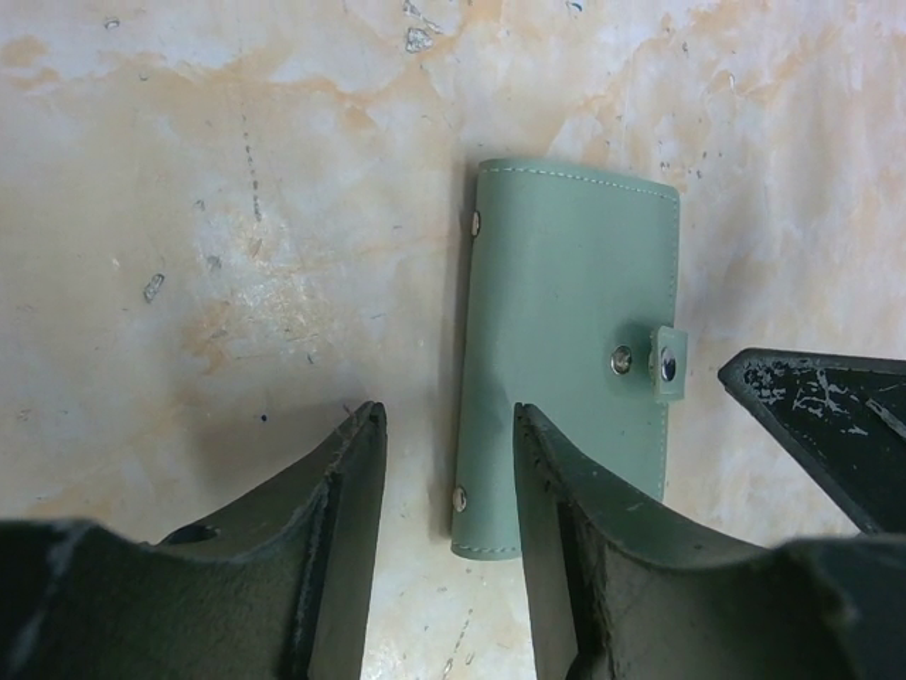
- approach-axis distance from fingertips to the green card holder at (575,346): 27 millimeters
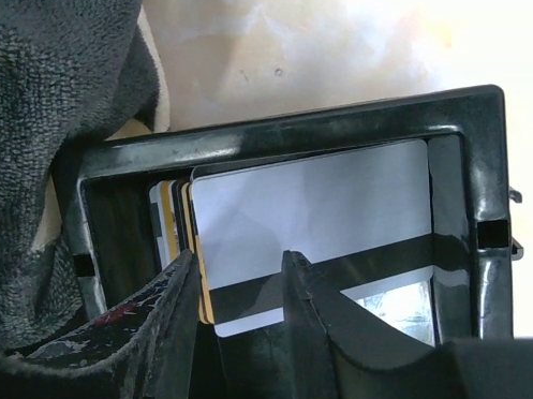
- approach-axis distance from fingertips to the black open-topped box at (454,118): 10 millimeters
